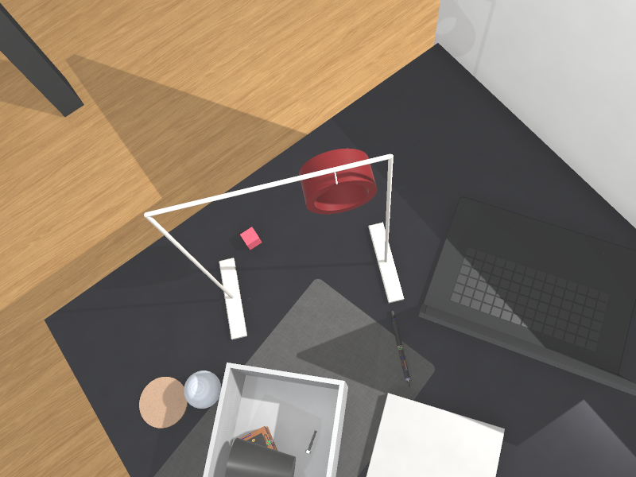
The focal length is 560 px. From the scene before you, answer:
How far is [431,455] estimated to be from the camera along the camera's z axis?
3.099 feet

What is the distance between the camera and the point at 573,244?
1050 mm

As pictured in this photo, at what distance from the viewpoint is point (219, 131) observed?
6.705ft

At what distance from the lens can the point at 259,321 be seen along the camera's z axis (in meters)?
1.07

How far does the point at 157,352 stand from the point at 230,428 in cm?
21.7

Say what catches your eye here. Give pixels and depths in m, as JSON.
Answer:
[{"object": "ball", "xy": [202, 389], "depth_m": 0.975}, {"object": "pen", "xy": [400, 347], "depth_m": 1.020}]

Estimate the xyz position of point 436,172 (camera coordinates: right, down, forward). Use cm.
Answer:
(24.2, -13.5, 114.1)

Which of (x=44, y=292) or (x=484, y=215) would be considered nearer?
(x=484, y=215)

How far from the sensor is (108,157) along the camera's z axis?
2.06 meters

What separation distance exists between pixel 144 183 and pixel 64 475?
0.98m

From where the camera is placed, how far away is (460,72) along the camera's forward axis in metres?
1.21

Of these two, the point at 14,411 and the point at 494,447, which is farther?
the point at 14,411

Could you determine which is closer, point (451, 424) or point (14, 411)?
point (451, 424)

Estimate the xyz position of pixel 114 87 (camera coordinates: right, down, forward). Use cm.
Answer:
(-79.2, -58.5, 215.8)

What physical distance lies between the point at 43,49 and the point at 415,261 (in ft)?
6.35

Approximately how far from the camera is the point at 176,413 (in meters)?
1.03

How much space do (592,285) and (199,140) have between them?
4.774ft

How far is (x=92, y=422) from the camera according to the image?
5.693 feet
